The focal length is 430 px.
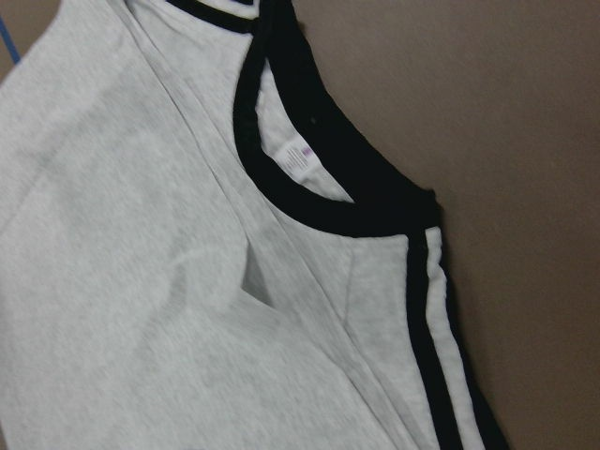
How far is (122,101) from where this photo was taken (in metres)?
0.339

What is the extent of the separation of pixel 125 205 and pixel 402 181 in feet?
0.681

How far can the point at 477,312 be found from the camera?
212 mm

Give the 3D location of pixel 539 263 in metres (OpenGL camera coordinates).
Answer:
(0.111, -0.019, -0.202)

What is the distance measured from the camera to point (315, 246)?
0.252 m

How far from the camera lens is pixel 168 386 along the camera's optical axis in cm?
29.0

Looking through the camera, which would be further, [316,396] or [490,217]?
[316,396]

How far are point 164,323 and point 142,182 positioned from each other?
0.341 feet

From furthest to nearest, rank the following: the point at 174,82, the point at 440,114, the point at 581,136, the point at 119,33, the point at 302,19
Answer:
the point at 119,33, the point at 174,82, the point at 302,19, the point at 440,114, the point at 581,136

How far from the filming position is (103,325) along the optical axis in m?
0.321

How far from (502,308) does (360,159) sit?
10.6cm

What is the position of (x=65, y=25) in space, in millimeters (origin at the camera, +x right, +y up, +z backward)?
(-210, 176, -384)

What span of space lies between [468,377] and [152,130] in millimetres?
263

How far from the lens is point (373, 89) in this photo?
0.809ft

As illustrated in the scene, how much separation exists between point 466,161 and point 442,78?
0.156 ft

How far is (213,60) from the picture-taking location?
0.987ft

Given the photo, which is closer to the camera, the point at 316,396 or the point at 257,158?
the point at 316,396

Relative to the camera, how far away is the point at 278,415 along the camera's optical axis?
252mm

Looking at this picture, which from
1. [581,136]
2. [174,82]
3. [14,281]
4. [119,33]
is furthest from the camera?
[14,281]

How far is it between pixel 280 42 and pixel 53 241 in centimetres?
24.5

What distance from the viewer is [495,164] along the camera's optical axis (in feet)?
0.703

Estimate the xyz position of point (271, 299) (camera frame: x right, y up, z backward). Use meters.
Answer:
(-0.018, -0.046, -0.261)
